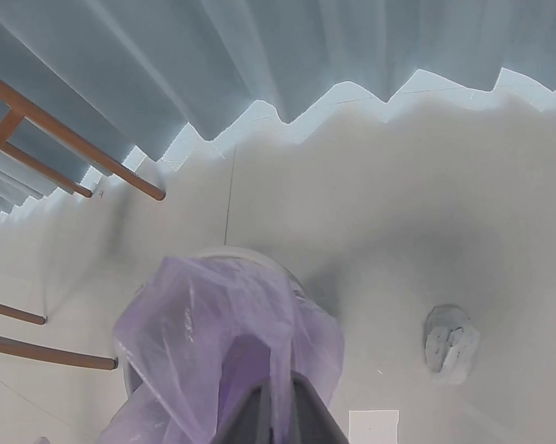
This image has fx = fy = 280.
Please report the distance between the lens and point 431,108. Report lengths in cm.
It's roughly 54.5 centimetres from the lens.
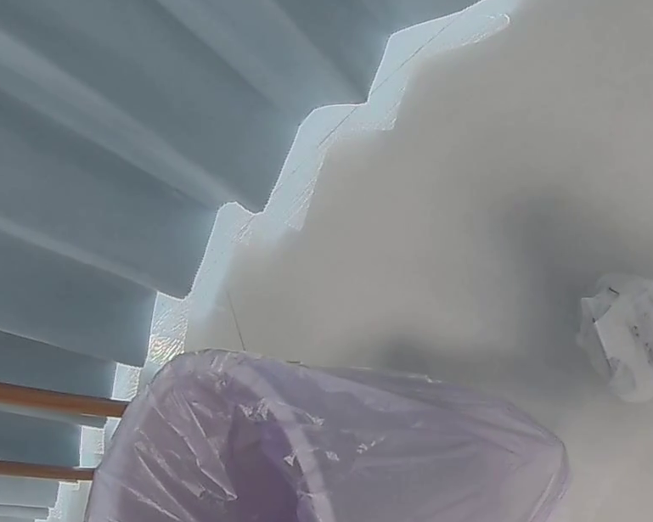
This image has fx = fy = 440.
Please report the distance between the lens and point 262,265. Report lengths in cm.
It's roughly 68.9 centimetres from the lens.
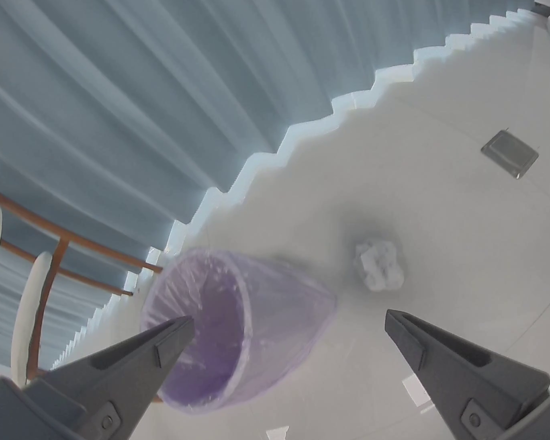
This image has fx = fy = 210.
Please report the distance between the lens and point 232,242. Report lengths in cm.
It's roughly 63.5 centimetres from the lens.
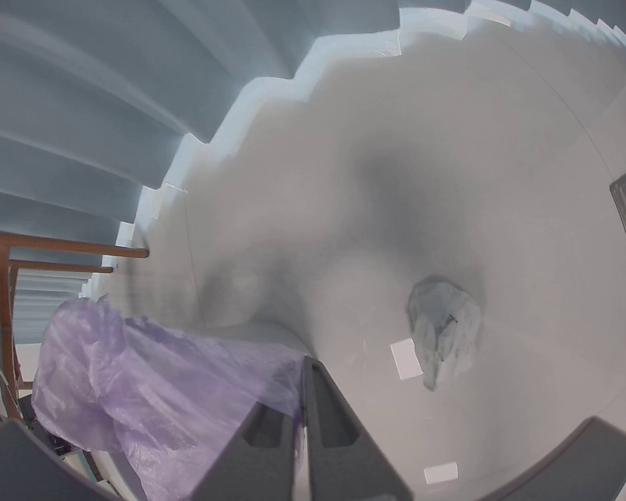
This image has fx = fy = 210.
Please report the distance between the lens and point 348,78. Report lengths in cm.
It's roughly 32.9 centimetres from the lens.
